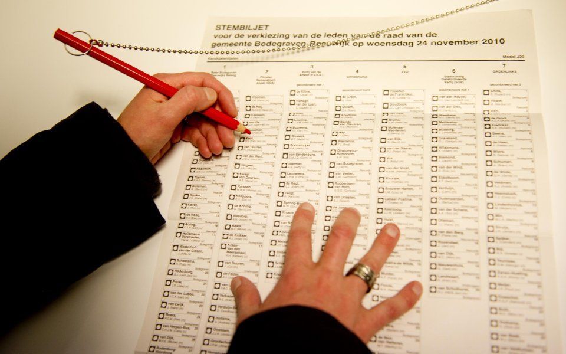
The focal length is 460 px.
Input: What length does the red pencil have?
Output: 6.3 inches
Input: the red pencil, width
Output: 0.3 inches
Input: Depth to the red pencil, please.
Output: 13.3 inches
